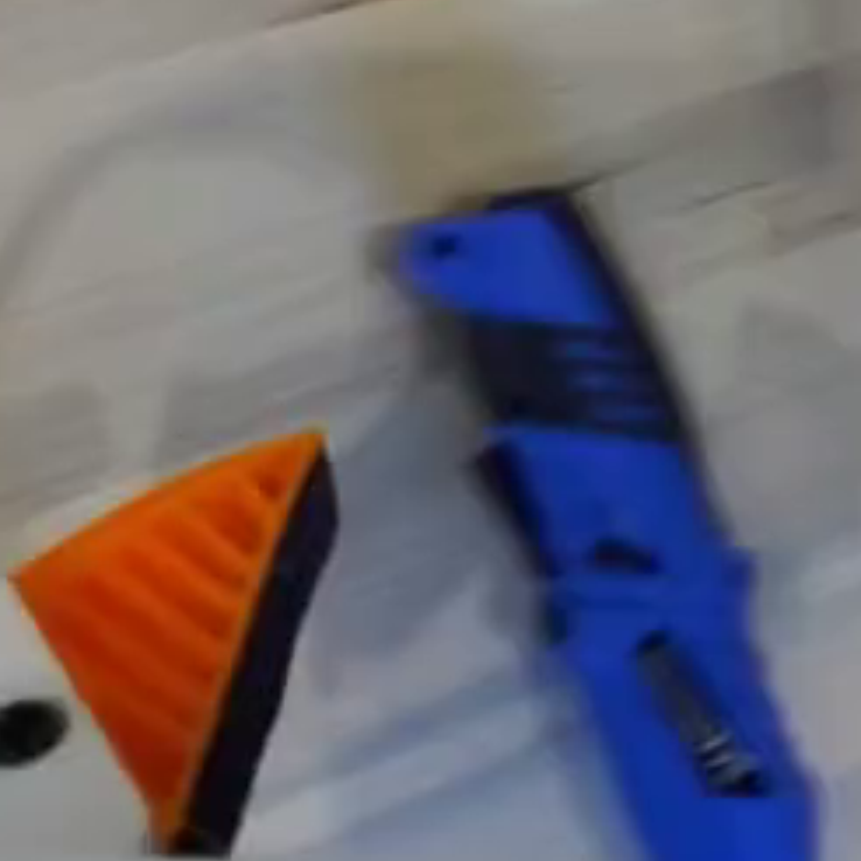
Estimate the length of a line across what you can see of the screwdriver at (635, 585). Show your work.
Actual size ~ 4.9 cm
Edge pixels: (546, 621), (735, 547)
Size in the image = sqrt((735 - 546)**2 + (621 - 547)**2) = 203 px
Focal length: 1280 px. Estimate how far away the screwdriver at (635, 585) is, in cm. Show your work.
Distance = focal length * actual size / size in the image = 1280 * 4.9 / 203 = 30.9 cm
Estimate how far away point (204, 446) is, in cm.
31.2
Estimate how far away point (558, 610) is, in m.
0.31
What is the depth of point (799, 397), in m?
0.36
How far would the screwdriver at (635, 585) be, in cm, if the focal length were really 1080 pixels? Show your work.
Distance = focal length * actual size / size in the image = 1080 * 4.9 / 203 = 26.1 cm
